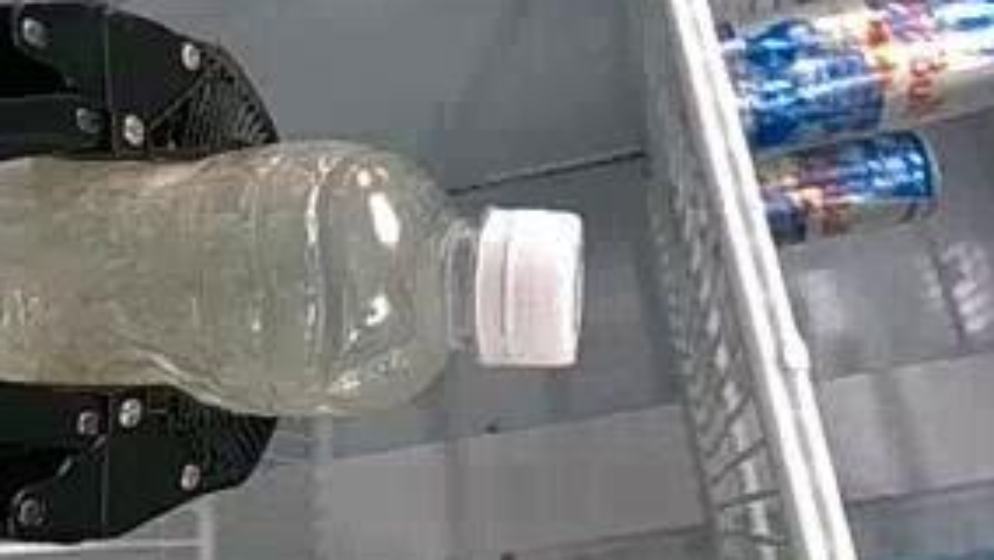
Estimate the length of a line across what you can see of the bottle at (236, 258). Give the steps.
Real span ~ 4.8 cm
Opposite edges: (236, 152), (236, 407)
Span in pixels = 407 - 152 = 255 px
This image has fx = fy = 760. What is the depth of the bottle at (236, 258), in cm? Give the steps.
Depth = focal length * real span / span in pixels = 760 * 4.8 / 255 = 14.3 cm
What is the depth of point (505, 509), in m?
0.545
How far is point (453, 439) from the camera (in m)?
0.573
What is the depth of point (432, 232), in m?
0.143
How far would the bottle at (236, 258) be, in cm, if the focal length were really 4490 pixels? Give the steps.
Depth = focal length * real span / span in pixels = 4490 * 4.8 / 255 = 84.5 cm
